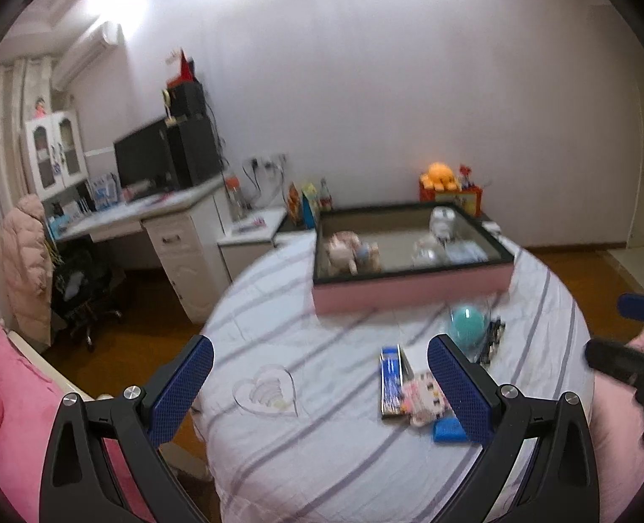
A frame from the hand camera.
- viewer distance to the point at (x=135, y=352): 47.1 inches
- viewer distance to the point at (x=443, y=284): 12.1 inches
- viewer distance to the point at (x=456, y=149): 50.4 inches
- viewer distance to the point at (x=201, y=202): 44.8 inches
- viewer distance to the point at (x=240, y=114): 50.3 inches
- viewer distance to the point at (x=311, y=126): 51.2 inches
